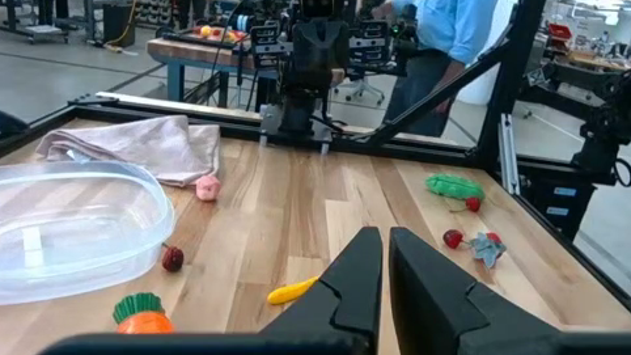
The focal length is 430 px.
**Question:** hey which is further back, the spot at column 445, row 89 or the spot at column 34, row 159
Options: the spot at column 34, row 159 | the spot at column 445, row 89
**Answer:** the spot at column 445, row 89

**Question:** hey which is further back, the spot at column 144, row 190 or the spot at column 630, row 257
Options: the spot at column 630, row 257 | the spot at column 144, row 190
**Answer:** the spot at column 630, row 257

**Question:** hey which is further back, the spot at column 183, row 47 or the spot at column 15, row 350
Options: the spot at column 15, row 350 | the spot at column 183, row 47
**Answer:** the spot at column 183, row 47

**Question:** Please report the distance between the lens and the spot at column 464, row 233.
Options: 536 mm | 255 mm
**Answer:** 536 mm

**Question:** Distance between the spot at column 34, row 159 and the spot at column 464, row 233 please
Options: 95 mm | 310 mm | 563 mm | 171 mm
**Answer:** 563 mm

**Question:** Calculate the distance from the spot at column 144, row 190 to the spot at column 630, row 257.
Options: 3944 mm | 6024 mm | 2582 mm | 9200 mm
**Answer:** 2582 mm

